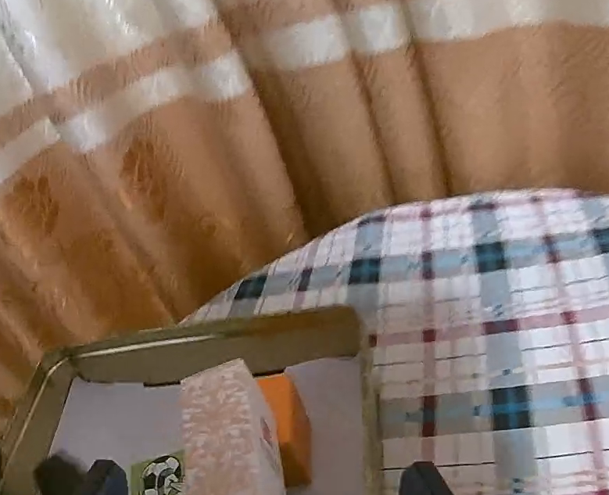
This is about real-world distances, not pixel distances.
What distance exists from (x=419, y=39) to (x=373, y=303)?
7.58 inches

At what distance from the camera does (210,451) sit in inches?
5.56

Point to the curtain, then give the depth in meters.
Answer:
(256, 37), 0.360 meters

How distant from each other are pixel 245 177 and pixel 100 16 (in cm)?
21.6

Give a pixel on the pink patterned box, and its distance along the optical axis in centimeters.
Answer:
(233, 475), 13.3 centimeters

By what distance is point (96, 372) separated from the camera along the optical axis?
27.4 centimetres

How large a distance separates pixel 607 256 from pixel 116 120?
402 millimetres

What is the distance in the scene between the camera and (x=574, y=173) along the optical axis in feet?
1.128

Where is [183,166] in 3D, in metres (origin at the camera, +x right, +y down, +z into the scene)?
(-0.122, -0.085, 0.479)

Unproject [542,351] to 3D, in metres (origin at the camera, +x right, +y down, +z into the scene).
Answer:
(0.128, 0.050, 0.230)

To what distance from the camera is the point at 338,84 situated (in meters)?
0.363

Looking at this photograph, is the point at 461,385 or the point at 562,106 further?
the point at 562,106

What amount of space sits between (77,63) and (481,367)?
0.386m

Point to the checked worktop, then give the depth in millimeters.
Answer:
(608,389), 198 millimeters

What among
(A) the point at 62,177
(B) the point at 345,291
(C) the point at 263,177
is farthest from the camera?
(A) the point at 62,177

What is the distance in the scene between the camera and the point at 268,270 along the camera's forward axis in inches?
13.68

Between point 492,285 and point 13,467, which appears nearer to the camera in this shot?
point 13,467

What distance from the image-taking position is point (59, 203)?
0.525 m

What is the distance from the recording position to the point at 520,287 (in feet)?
0.873

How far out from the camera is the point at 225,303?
0.332 meters
